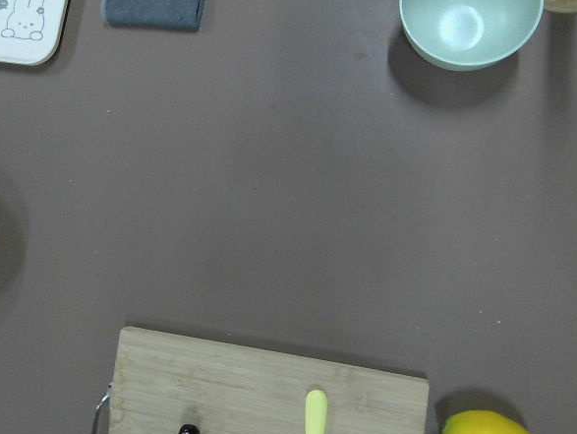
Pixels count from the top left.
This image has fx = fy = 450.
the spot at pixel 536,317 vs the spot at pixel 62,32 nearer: the spot at pixel 536,317
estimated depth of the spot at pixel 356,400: 18 inches
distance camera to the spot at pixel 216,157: 20 inches
